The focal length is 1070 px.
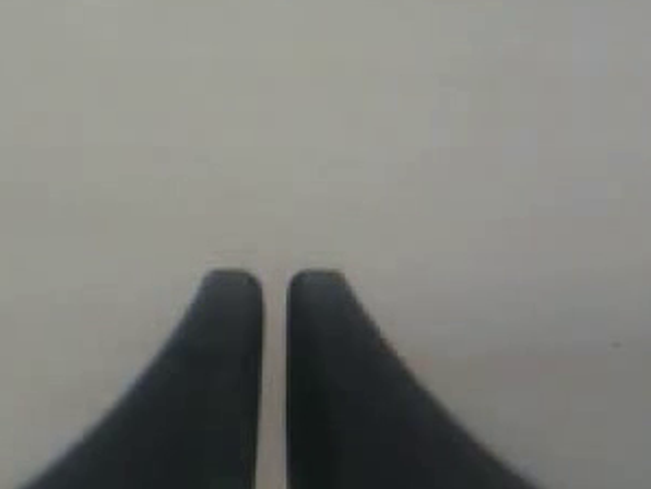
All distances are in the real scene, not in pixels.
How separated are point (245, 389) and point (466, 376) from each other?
29.4 centimetres

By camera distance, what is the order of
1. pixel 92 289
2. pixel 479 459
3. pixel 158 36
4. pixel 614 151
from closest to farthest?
pixel 479 459 < pixel 92 289 < pixel 614 151 < pixel 158 36

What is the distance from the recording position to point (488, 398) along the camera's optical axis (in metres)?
0.371

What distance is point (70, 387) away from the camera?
36.7 centimetres

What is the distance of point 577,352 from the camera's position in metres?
0.387

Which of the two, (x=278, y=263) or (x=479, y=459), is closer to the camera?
(x=479, y=459)

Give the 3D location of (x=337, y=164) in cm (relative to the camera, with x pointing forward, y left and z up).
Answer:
(46.5, -0.5, 3.4)

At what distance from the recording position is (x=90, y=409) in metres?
0.361

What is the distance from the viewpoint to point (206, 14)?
56.3 cm

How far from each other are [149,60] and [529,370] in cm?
25.3

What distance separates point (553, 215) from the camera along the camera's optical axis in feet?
1.457

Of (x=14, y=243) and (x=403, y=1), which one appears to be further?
(x=403, y=1)

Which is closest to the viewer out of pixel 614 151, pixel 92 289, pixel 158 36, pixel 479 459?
pixel 479 459

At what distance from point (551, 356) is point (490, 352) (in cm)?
2.1

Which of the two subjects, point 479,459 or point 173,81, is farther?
point 173,81

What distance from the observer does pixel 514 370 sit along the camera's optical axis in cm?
38.0

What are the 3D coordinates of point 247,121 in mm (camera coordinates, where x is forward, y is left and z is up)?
(488, 35, 56)

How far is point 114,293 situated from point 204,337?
31.2 centimetres

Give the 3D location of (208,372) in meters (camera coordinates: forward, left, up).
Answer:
(0.090, 0.010, -0.010)

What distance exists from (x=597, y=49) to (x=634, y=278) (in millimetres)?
173

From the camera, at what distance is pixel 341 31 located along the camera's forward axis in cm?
55.3

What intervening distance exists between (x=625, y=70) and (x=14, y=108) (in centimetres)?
29.6

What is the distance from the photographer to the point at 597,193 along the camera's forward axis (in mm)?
456
